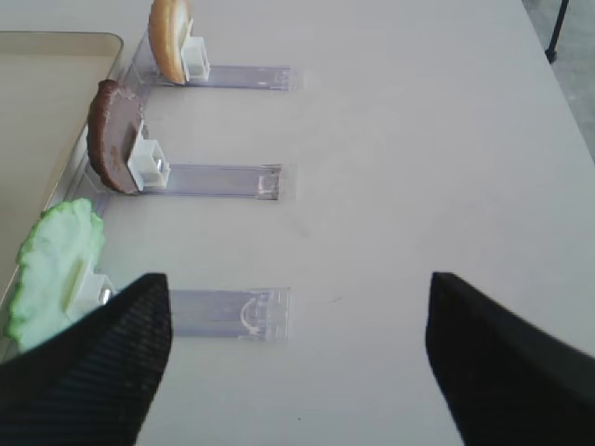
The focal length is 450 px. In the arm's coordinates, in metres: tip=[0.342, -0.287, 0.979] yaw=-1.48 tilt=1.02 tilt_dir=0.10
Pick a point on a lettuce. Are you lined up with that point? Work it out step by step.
Lettuce: pixel (56, 275)
Spot straight below the gripper: (304, 444)
Gap right in the image ≈ -0.145 m
Gap up in the image ≈ 0.079 m
Image right, in the arm's axes = (cos(yaw), sin(yaw)) = (cos(-1.48), sin(-1.48)) = (0.091, -0.996)
Image up, in the arm's axes = (-sin(yaw), cos(yaw)) = (0.996, 0.091)
Move = gap right × image right + gap up × image up = -0.145 × (0.091, -0.996) + 0.079 × (0.996, 0.091) = (0.065, 0.152) m
Goal = tip + move = (0.342, -0.287) + (0.065, 0.152) = (0.407, -0.135) m
Distance to move = √(0.065² + 0.152²) = 0.165 m
Lined up (within 0.02 m)? 0.165 ≥ 0.02, so no
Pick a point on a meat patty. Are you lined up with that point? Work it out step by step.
Meat patty: pixel (113, 137)
Spot straight below the gripper: (304, 444)
Gap right in the image ≈ -0.143 m
Gap up in the image ≈ 0.199 m
Image right, in the arm's axes = (cos(yaw), sin(yaw)) = (cos(-1.48), sin(-1.48)) = (0.091, -0.996)
Image up, in the arm's axes = (-sin(yaw), cos(yaw)) = (0.996, 0.091)
Move = gap right × image right + gap up × image up = -0.143 × (0.091, -0.996) + 0.199 × (0.996, 0.091) = (0.185, 0.161) m
Goal = tip + move = (0.342, -0.287) + (0.185, 0.161) = (0.527, -0.126) m
Distance to move = √(0.185² + 0.161²) = 0.245 m
Lined up (within 0.02 m)? 0.245 ≥ 0.02, so no
